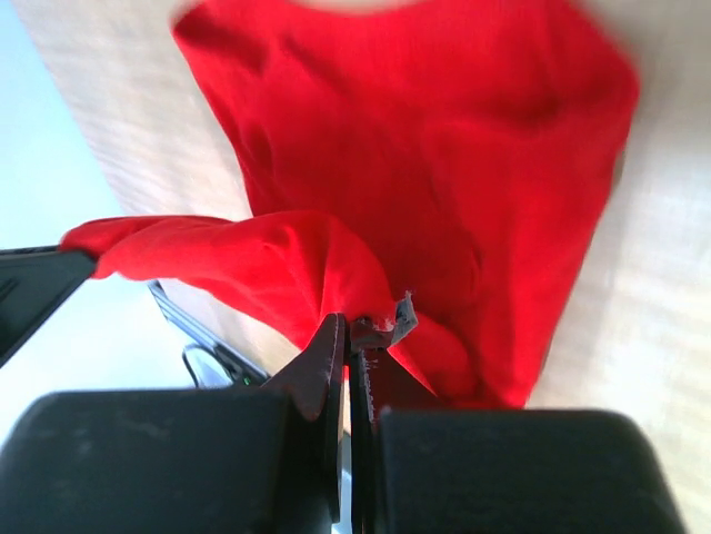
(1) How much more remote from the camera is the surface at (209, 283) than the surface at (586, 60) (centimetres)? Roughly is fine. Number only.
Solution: 9
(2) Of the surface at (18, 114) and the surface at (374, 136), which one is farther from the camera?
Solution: surface at (18, 114)
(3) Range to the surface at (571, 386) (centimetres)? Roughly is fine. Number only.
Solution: 23
